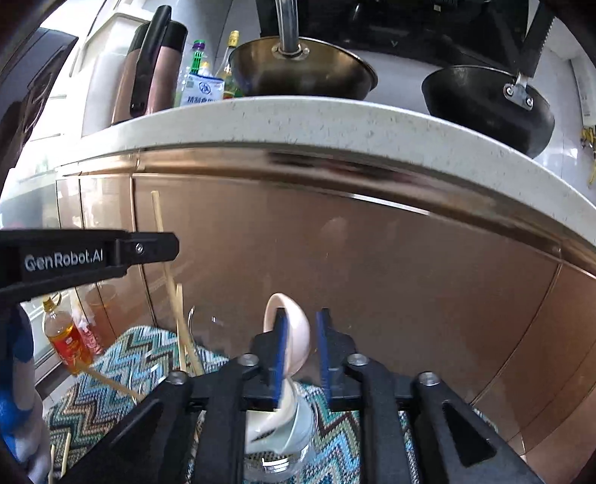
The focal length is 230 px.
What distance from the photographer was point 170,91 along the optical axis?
346mm

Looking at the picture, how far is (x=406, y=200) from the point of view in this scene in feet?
0.581

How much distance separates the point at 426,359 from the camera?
0.220 m

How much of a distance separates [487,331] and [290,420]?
23.3cm

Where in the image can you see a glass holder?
(292, 443)

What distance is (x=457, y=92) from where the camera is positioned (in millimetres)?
275

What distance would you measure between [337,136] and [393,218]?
83mm

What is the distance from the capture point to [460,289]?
0.185 m

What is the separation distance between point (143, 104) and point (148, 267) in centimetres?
29.1

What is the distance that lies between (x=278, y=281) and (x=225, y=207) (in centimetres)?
9.4

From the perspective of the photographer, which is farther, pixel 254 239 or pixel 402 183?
pixel 254 239

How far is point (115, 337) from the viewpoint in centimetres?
48.8

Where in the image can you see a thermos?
[152,65]

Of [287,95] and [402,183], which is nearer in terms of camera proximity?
[402,183]

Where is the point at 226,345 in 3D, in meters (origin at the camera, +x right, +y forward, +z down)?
(-0.105, 0.307, 0.151)

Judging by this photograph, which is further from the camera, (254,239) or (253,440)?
(254,239)

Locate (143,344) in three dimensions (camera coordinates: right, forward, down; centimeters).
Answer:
(-25.2, 28.8, 16.1)

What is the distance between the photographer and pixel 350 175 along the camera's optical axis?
185 mm

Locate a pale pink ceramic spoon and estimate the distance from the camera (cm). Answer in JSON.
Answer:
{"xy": [296, 334], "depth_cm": 10.4}

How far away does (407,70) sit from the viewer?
0.551 metres
